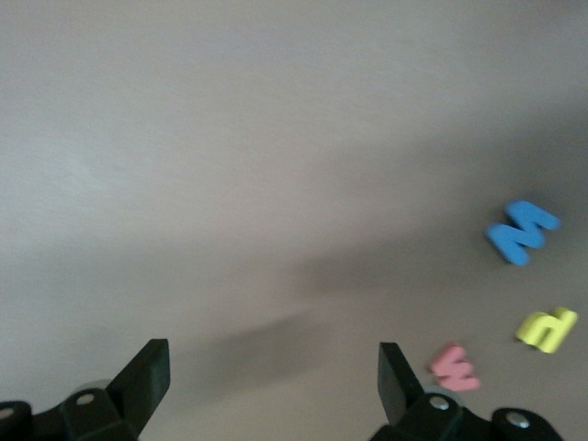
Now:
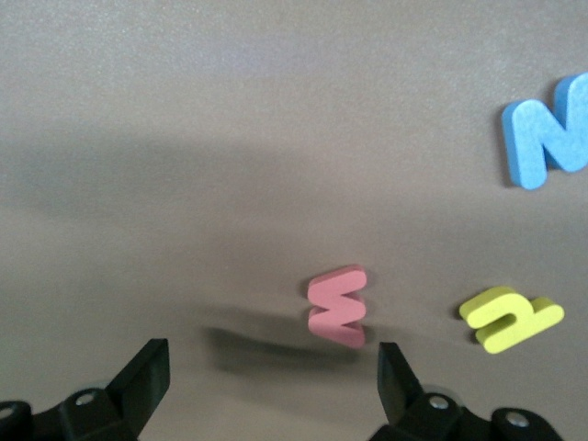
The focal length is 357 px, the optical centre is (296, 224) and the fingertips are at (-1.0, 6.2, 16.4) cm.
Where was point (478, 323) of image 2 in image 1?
[530, 340]
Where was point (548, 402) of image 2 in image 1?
out of view
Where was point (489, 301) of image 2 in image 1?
[530, 325]
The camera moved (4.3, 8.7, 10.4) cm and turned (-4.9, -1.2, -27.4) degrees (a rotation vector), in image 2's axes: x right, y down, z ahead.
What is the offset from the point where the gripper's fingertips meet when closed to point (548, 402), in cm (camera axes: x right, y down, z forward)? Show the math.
Match in image 1: out of view, so can't triangulate
Estimated depth ≈ 16.2 cm
Right of the camera = (x - centre x) × depth / focal length = (548 - 296) × 16.2 / 357 = 11.4 cm
Down from the camera = (y - centre y) × depth / focal length = (402 - 224) × 16.2 / 357 = 8.1 cm
From the fingertips = (right, down, depth) - fingertips = (11.4, 8.1, 16.2) - (-1.0, 6.2, 16.4) = (12.4, 1.9, -0.2) cm
Is that point where the fingertips would close? no
